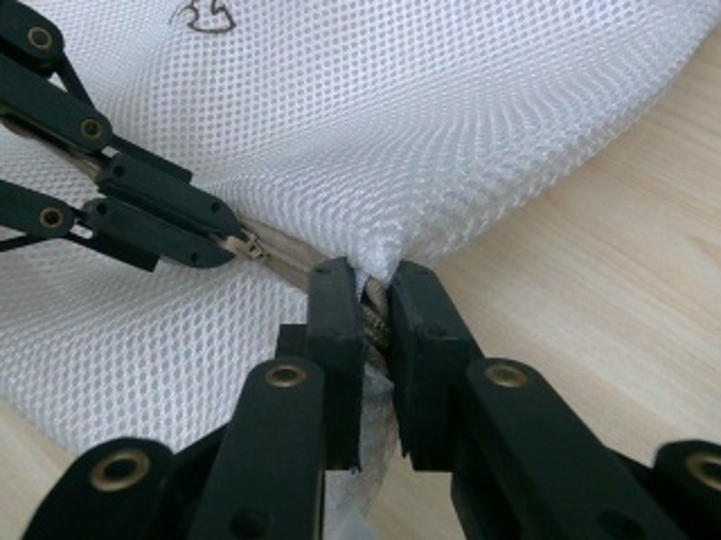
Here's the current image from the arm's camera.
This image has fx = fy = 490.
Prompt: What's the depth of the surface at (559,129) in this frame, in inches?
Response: Maybe 5.7 in.

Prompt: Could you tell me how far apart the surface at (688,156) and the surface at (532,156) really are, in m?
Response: ~0.127 m

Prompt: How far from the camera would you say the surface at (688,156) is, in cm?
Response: 21.7 cm, roughly.

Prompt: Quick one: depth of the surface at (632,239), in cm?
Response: It's about 20.3 cm away.

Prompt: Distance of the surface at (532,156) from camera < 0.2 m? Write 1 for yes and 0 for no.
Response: 1

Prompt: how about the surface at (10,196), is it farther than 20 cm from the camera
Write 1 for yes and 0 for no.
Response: 0

